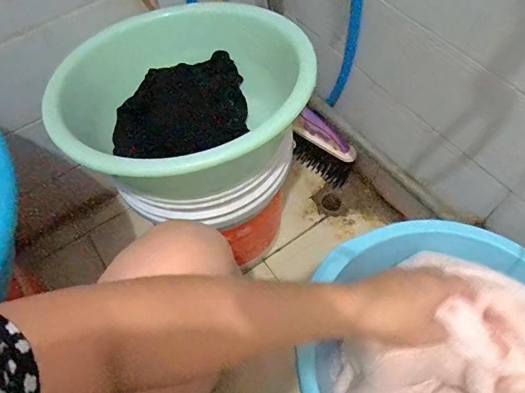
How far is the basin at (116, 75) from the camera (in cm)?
58.7
